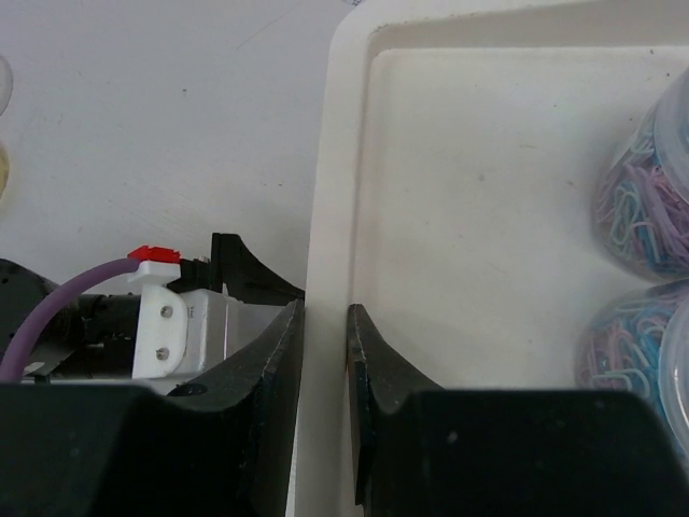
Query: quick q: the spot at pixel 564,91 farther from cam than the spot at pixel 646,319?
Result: yep
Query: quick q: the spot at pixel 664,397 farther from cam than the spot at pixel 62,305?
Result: nope
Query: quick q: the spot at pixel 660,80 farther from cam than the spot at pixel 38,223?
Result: nope
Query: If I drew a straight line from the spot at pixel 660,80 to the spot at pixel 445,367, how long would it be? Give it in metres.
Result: 0.133
